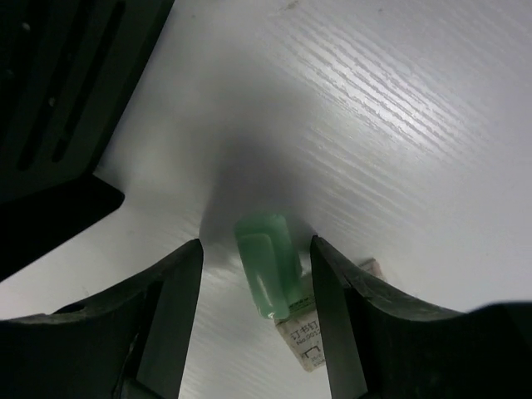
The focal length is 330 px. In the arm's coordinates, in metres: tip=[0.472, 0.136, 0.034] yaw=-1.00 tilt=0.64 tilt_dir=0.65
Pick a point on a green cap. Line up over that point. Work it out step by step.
Green cap: pixel (268, 266)
Going straight down, the gripper lands at: (256, 244)
Error right in the image ≈ 0.006 m
Error up in the image ≈ -0.007 m
Image right, in the arm's axes = (cos(yaw), sin(yaw)) = (cos(-1.00), sin(-1.00)) = (0.540, -0.841)
Image up, in the arm's axes = (-sin(yaw), cos(yaw)) = (0.841, 0.540)
Move = error right × image right + error up × image up = 0.006 × (0.540, -0.841) + (-0.007) × (0.841, 0.540) = (-0.003, -0.009) m
Goal = tip + move = (0.472, 0.136) + (-0.003, -0.009) = (0.469, 0.127) m
Distance to move = √((-0.003)² + (-0.009)²) = 0.009 m
Lined up before moving (within 0.02 m)? 0.009 < 0.02, so yes
